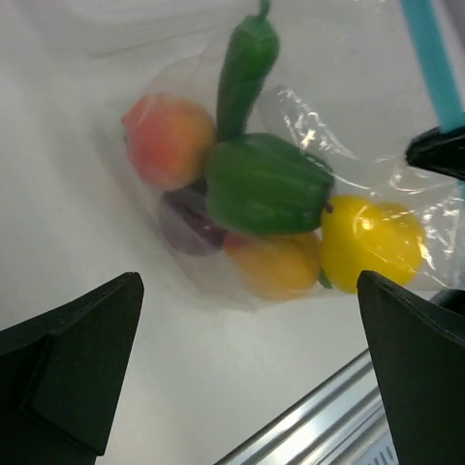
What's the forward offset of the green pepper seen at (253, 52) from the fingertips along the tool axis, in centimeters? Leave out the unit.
15.9
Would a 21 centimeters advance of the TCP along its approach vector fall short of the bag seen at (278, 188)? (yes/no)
no
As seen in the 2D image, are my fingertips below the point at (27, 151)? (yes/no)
yes
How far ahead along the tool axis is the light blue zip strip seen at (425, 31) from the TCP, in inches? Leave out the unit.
4.4
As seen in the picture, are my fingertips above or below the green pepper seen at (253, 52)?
below
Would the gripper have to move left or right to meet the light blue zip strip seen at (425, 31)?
right
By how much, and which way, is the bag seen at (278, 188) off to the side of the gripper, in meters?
0.020 right
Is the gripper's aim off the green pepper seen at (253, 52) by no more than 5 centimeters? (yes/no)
yes
